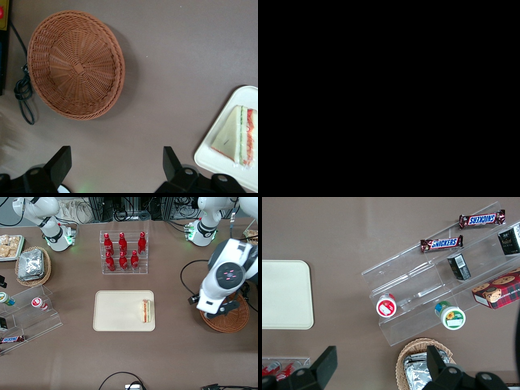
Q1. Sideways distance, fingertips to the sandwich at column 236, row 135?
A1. Around 26.3 centimetres to the right.

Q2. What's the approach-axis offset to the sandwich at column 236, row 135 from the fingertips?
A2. Around 19.3 centimetres to go.

